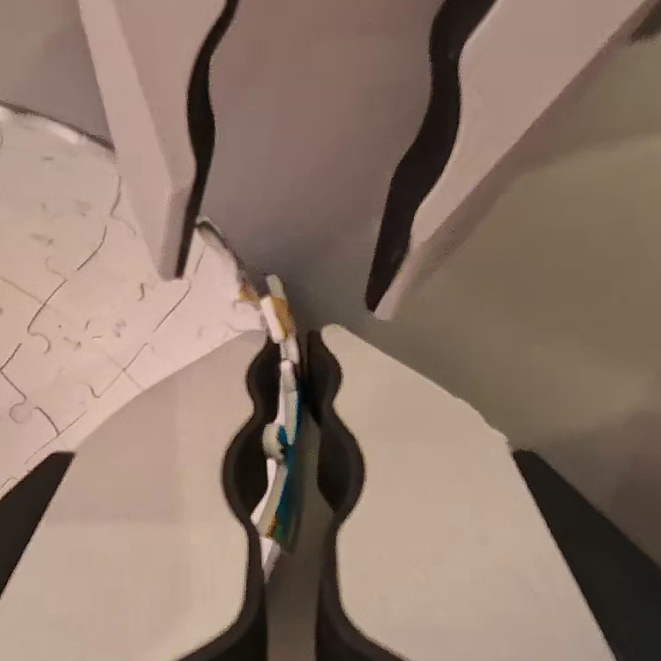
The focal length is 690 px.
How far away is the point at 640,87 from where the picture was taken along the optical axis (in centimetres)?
19.9

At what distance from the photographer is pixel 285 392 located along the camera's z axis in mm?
119

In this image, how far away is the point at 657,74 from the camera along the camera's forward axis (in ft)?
0.652

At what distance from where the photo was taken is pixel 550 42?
97mm

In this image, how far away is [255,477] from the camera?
100 mm

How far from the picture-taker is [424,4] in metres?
0.207

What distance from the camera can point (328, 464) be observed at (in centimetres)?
10.1

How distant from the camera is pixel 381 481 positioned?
88mm

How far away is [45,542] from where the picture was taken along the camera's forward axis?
77 millimetres
